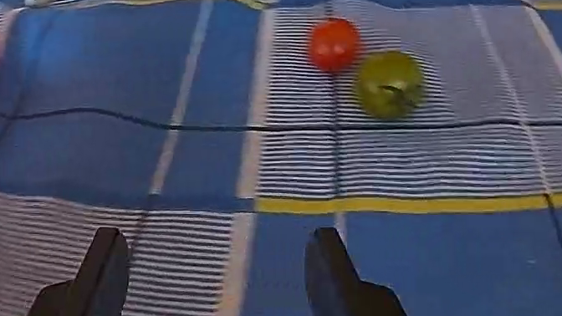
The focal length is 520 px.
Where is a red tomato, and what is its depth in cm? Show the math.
Location: (335, 42)
Edge pixels: (334, 18), (334, 72)
Apparent span = 72 − 18 = 54 px
Actual span ≈ 2.8 cm
Distance = focal length × actual span / apparent span = 520 × 2.8 / 54 = 27.0 cm
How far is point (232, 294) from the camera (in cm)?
17.6
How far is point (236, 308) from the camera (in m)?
0.171
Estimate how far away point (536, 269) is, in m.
0.159
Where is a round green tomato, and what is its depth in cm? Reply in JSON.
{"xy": [386, 83], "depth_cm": 21.9}
